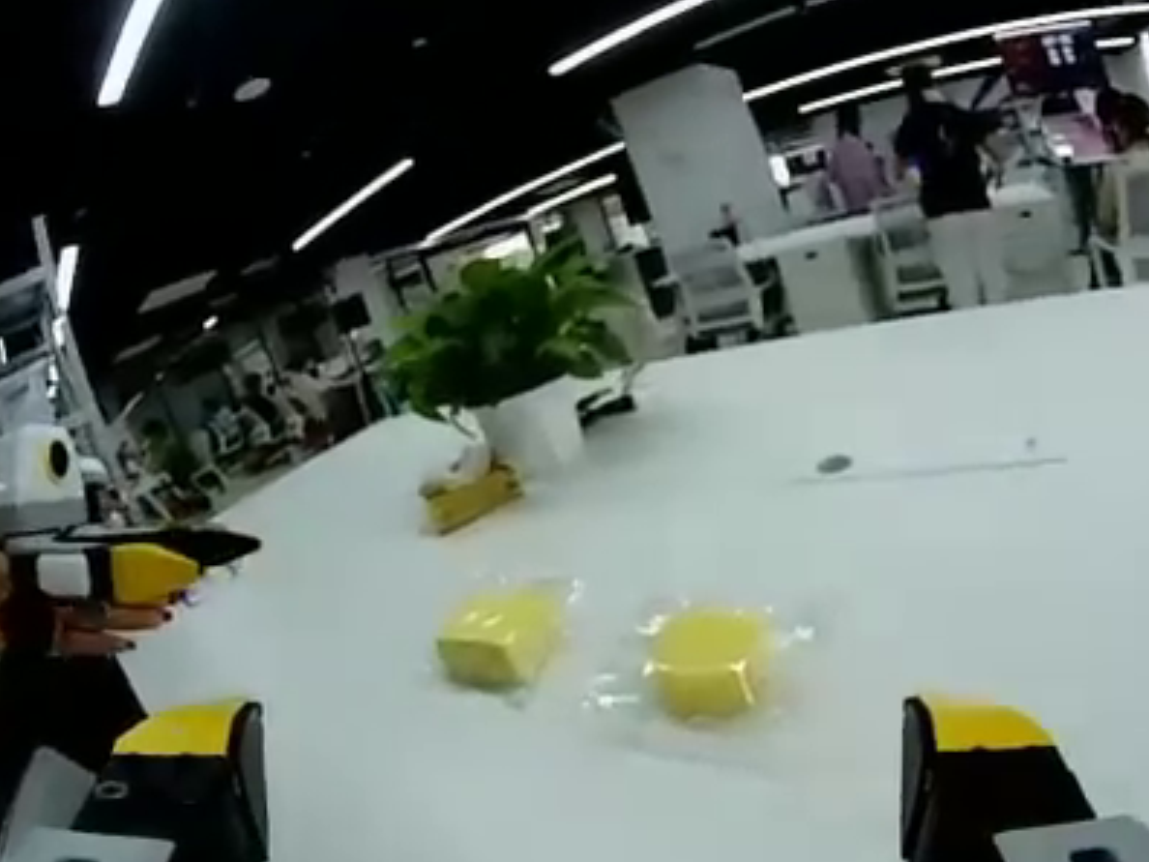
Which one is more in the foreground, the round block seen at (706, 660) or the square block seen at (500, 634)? When the round block seen at (706, 660) and the square block seen at (500, 634) are compared by distance to the camera, the closer is the round block.
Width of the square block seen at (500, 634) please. Edge to edge, the square block seen at (500, 634) spans 9.6 centimetres.
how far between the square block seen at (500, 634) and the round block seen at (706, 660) The direct distance between the square block seen at (500, 634) and the round block seen at (706, 660) works out to 17.4 centimetres.
